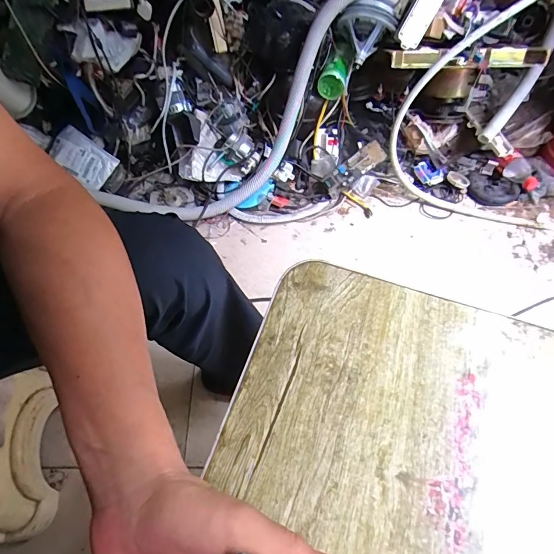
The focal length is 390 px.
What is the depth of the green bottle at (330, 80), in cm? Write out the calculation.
Edges: (338, 55), (326, 100)
Real size ≈ 11.6 cm
Size in the image = √((338 − 326)² + (100 − 55)²) = 47 px
Distance from the camera = focal length × real size ÷ size in the image = 390 × 11.6 ÷ 47 = 96.3 cm
